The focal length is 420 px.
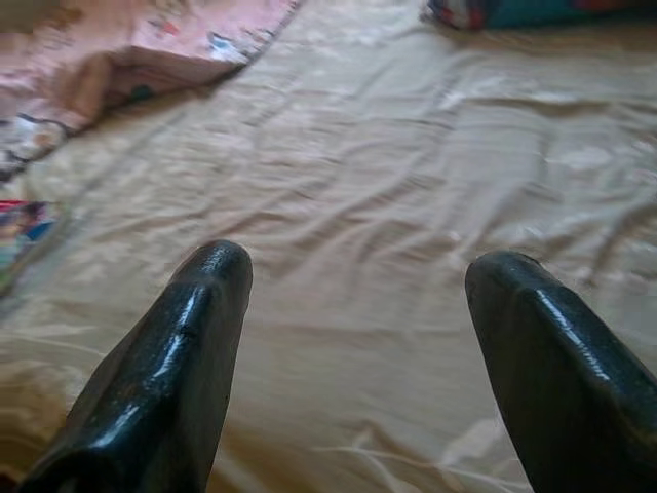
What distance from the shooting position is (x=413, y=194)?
52.6cm

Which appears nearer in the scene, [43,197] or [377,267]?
[377,267]

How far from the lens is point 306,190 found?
1.805 ft

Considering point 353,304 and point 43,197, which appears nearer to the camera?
point 353,304

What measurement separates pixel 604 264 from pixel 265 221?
1.247 feet

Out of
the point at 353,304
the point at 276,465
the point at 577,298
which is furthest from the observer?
the point at 353,304

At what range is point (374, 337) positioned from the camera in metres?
0.391

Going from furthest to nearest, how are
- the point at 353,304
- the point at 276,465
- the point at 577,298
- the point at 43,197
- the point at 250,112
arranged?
the point at 250,112, the point at 43,197, the point at 353,304, the point at 276,465, the point at 577,298

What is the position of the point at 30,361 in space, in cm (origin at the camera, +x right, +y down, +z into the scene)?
(-30.4, 11.3, 41.2)

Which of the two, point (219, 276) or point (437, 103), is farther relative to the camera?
point (437, 103)

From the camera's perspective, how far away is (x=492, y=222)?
1.562 ft

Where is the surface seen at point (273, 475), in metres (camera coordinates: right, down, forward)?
(-0.047, 0.184, 0.333)

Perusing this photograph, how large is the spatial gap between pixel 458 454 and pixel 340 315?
0.524ft

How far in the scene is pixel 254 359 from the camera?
1.270 feet

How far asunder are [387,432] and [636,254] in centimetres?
32.3

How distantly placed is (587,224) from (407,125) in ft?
0.974

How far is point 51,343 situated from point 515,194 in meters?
0.551

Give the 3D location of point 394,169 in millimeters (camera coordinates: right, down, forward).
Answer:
(88, -109, 565)

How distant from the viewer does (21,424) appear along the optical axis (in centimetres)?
39.7

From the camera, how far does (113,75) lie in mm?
726

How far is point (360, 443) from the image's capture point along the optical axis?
0.330m

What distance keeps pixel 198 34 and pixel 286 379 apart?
2.736ft

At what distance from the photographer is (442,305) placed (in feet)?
1.336
